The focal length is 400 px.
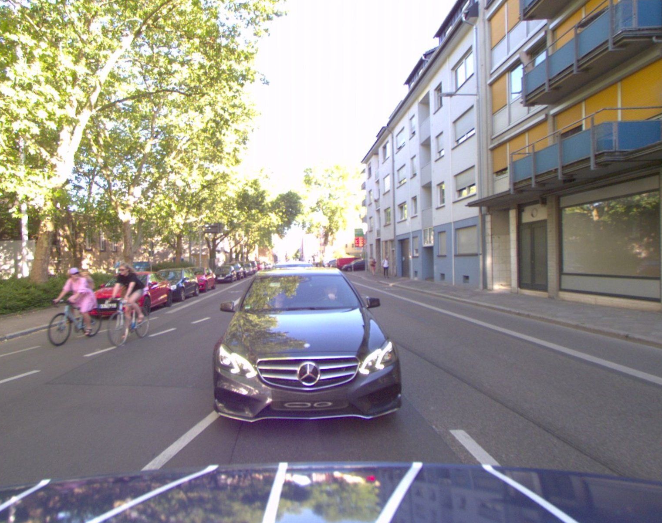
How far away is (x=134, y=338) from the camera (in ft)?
26.0

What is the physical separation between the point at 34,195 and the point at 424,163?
72.9 feet

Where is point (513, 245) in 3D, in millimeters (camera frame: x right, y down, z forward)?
(6849, -598, 16289)

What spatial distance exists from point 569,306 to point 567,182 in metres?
3.89

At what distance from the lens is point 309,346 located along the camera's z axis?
3.73m

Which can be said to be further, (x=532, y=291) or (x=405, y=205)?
(x=405, y=205)

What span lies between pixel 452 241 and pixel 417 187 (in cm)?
702

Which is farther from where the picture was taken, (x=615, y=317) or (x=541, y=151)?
(x=541, y=151)

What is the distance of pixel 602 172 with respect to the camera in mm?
10192

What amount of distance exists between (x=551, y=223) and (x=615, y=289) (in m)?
3.14

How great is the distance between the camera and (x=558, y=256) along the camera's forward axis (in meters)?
13.9

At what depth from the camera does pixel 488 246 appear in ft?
59.6

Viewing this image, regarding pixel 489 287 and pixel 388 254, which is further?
pixel 388 254

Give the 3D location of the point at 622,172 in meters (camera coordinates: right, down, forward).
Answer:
(6.99, -2.17, 10.70)

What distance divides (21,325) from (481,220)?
57.7ft

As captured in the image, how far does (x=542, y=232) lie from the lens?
48.3 ft

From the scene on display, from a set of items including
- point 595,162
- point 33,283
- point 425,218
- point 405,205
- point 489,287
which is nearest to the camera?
point 595,162

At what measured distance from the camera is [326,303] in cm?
565

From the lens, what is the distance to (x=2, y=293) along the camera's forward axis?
1162cm

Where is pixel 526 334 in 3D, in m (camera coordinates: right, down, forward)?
(4.28, 1.63, 9.49)

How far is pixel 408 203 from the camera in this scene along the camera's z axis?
2987cm

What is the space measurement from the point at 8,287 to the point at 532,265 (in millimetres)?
18755

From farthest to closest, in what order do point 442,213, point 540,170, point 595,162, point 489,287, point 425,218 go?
point 425,218, point 442,213, point 489,287, point 540,170, point 595,162
